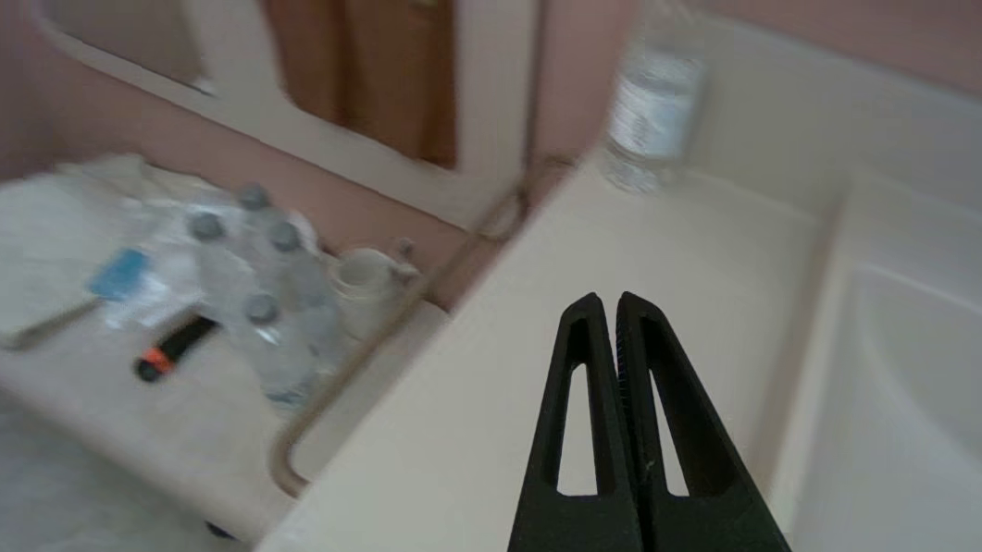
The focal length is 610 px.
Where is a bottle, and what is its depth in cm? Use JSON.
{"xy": [661, 75], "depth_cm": 50.3}
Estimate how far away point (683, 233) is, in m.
0.539
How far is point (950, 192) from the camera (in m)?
0.488
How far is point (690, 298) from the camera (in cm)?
49.6
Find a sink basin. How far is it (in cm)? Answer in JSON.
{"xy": [957, 493], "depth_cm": 43.3}
